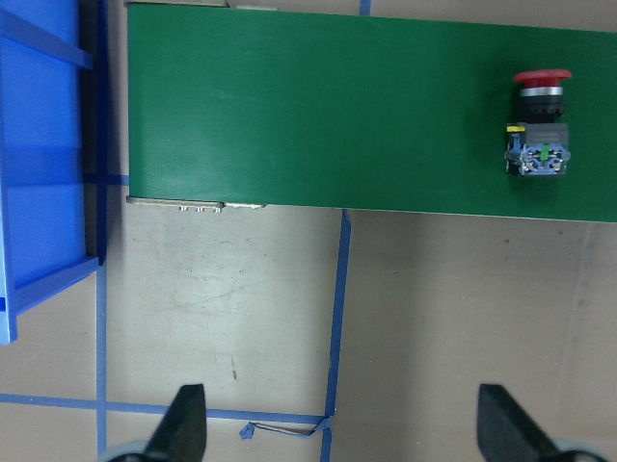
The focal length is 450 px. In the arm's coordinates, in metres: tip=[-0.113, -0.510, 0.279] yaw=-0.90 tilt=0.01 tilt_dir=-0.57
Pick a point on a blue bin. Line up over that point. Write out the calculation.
Blue bin: at (43, 259)
Where the gripper would land: (323, 258)
Gap right in the image ≈ -0.230 m
Gap up in the image ≈ 0.018 m
Image right, in the arm's axes = (cos(yaw), sin(yaw)) = (cos(-0.90), sin(-0.90)) = (0.622, -0.783)
Image up, in the arm's axes = (-sin(yaw), cos(yaw)) = (0.783, 0.622)
Move = gap right × image right + gap up × image up = -0.230 × (0.622, -0.783) + 0.018 × (0.783, 0.622) = (-0.129, 0.191) m
New position = tip + move = (-0.113, -0.510) + (-0.129, 0.191) = (-0.242, -0.319) m
Distance to move = √((-0.129)² + 0.191²) = 0.230 m
Lined up already (within 0.02 m)? 0.230 ≥ 0.02, so no
